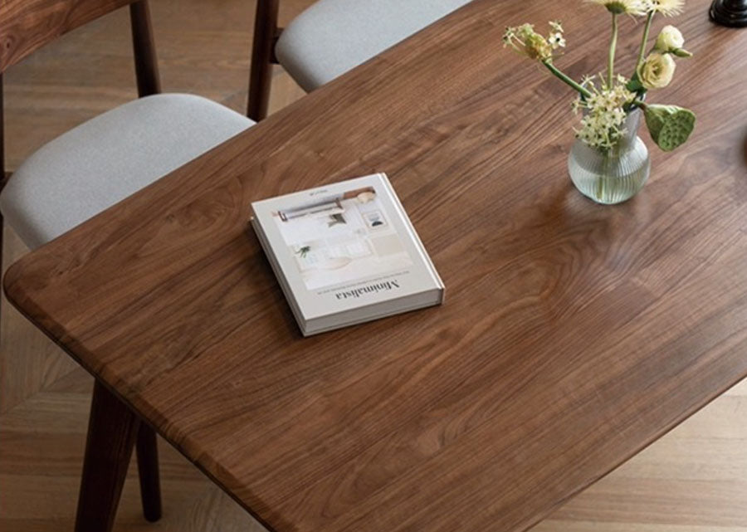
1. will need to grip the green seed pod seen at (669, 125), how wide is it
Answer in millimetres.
About 66 millimetres.
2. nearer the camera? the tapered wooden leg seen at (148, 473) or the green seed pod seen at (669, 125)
The green seed pod.
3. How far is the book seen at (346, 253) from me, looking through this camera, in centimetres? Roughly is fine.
About 275 centimetres.
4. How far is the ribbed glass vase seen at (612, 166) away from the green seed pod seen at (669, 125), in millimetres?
About 101 millimetres.
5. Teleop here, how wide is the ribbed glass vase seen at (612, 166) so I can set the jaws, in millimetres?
About 111 millimetres.
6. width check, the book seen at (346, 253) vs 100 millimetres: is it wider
Yes.
